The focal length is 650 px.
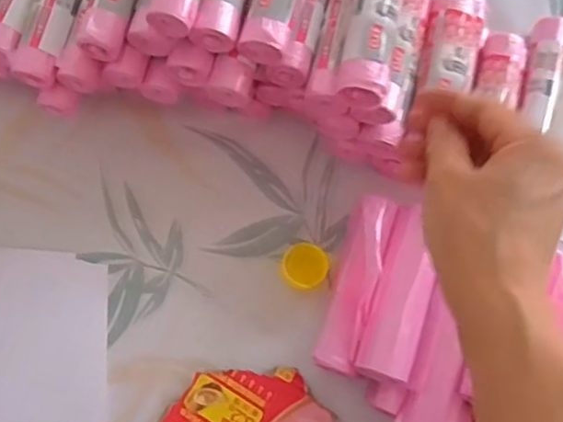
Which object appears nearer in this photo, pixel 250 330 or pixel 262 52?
pixel 262 52

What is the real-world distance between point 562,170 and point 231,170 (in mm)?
236

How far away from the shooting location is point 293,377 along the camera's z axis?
44.7 cm

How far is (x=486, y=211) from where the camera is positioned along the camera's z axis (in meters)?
0.301

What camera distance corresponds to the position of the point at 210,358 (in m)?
0.450

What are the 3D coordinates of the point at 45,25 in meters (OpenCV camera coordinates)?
(-0.154, -0.121, 0.398)

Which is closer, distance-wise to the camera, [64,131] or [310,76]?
[310,76]

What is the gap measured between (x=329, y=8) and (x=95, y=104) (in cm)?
18.7

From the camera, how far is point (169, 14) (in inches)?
14.37

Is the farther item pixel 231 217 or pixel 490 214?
pixel 231 217

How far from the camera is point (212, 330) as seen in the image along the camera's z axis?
454mm

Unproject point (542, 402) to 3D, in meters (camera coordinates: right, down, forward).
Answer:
(0.096, 0.072, 0.265)

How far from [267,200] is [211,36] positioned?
139 mm

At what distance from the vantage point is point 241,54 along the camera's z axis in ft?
1.316

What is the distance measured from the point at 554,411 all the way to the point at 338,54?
234 millimetres

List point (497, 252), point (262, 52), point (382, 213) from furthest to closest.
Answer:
point (382, 213), point (262, 52), point (497, 252)

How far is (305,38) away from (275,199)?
12.4cm

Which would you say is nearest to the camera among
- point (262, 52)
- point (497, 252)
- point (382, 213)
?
point (497, 252)

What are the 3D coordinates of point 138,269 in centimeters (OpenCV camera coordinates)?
(-10.3, 4.2, 45.1)

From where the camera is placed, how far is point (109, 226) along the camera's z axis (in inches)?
18.03

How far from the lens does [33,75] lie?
40.0 centimetres

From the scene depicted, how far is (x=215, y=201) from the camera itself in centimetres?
47.3

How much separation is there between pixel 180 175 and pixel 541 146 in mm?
247
